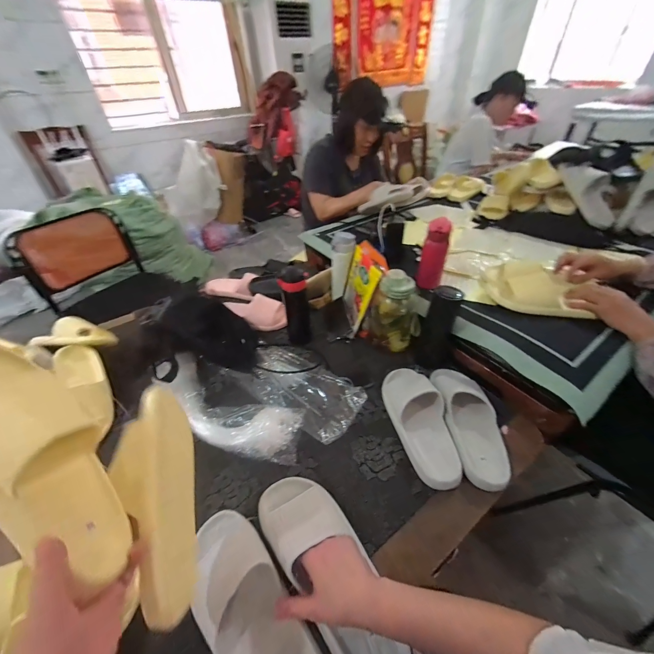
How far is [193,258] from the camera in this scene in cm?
209.9

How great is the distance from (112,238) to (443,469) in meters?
2.19

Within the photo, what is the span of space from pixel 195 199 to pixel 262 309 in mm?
1951

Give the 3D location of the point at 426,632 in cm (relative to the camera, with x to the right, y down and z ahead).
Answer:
(11.2, 34.5, 33.1)

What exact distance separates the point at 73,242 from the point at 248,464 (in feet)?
6.47

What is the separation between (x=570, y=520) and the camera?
3.587 feet

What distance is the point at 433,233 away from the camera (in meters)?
0.73

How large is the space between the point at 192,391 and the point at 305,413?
0.852 feet

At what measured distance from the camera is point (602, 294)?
0.66 m

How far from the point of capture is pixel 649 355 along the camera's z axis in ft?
1.94

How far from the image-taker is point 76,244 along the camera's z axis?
176.4 centimetres

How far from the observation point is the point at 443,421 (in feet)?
1.93

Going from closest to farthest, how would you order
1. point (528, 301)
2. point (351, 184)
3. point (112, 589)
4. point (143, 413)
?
point (112, 589) → point (143, 413) → point (528, 301) → point (351, 184)

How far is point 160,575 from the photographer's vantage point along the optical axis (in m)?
0.31

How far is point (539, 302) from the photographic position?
702 mm

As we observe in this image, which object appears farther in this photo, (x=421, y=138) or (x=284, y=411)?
(x=421, y=138)

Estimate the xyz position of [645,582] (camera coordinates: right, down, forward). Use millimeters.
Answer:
(1046, 840, 964)

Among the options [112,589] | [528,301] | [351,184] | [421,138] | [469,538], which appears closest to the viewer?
[112,589]

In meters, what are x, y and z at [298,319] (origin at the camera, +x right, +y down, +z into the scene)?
(-0.075, -0.020, 0.757)

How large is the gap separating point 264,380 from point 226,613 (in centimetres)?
40.7

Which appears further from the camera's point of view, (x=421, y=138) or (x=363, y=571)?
(x=421, y=138)

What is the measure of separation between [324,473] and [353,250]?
1.826 feet
